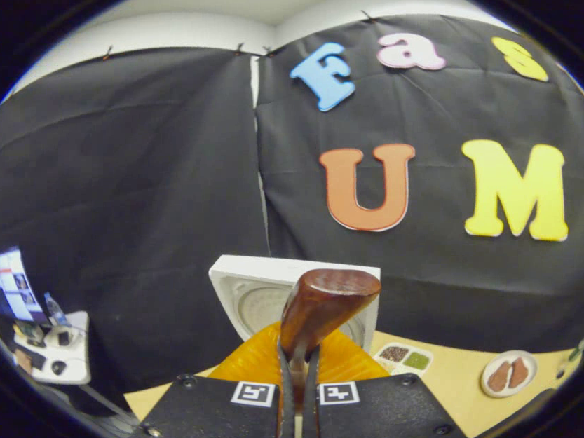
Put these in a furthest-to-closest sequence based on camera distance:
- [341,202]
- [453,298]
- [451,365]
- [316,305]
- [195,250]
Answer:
1. [195,250]
2. [341,202]
3. [453,298]
4. [451,365]
5. [316,305]

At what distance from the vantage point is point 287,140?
909mm

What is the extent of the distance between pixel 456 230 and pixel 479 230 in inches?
3.16

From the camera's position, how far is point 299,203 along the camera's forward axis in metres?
0.88

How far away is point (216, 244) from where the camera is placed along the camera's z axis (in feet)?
2.70

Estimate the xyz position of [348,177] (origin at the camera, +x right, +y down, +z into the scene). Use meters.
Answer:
(0.188, -0.158, 0.727)

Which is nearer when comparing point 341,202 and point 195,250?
point 341,202

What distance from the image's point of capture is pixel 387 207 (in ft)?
2.18

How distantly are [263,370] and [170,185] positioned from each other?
947 millimetres

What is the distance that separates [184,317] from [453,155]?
127.6cm

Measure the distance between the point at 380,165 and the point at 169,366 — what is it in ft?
4.82

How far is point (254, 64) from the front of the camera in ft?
3.00

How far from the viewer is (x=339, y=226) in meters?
0.78

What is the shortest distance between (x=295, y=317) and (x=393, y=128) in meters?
0.74

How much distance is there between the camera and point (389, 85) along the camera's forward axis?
1.957 ft

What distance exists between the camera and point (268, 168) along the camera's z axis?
0.98 metres

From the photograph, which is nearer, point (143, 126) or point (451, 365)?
point (451, 365)

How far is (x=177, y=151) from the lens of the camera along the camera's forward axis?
83.6cm

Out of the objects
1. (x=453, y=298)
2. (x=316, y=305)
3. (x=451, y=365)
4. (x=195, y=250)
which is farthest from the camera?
(x=195, y=250)

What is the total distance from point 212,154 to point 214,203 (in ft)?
0.72

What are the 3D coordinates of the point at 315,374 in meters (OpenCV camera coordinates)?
(0.010, 0.076, 0.076)

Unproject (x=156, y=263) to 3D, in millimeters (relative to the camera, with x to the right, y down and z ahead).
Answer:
(-620, 222, 879)
